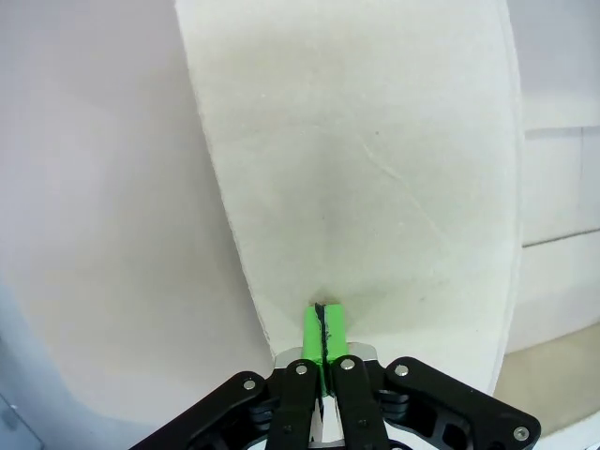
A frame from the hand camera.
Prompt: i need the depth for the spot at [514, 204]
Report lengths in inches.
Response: Approximately 4.9 inches.

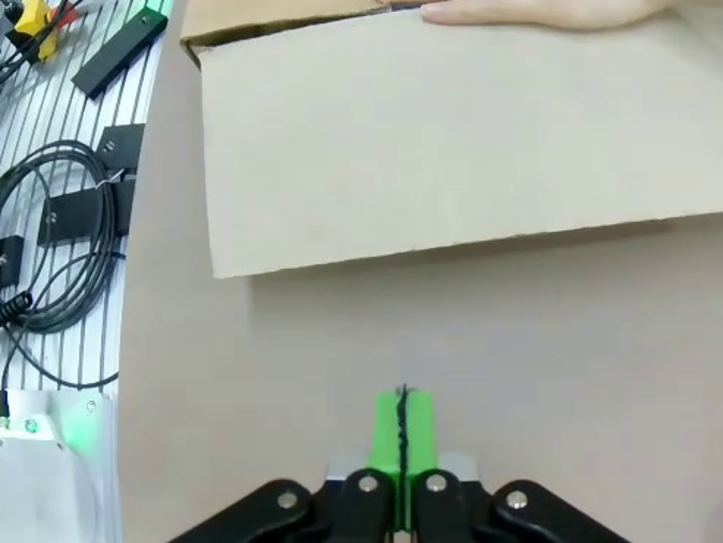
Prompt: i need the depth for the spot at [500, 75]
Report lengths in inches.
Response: Approximately 9.5 inches.

